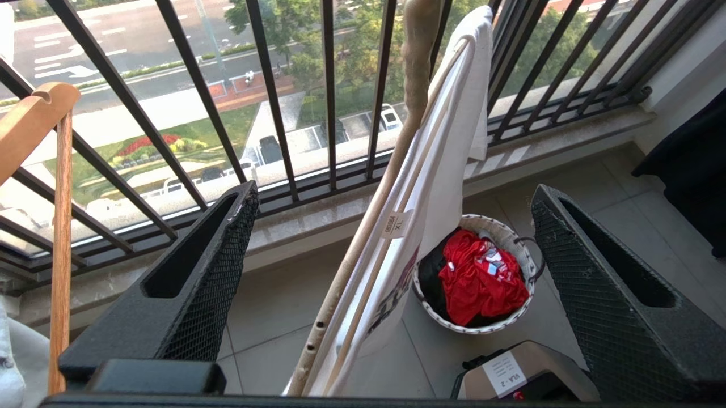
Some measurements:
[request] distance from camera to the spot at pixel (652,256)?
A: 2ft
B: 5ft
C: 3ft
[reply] B
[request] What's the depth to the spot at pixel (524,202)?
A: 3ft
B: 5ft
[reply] B
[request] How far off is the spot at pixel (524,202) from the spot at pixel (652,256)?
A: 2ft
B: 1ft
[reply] A
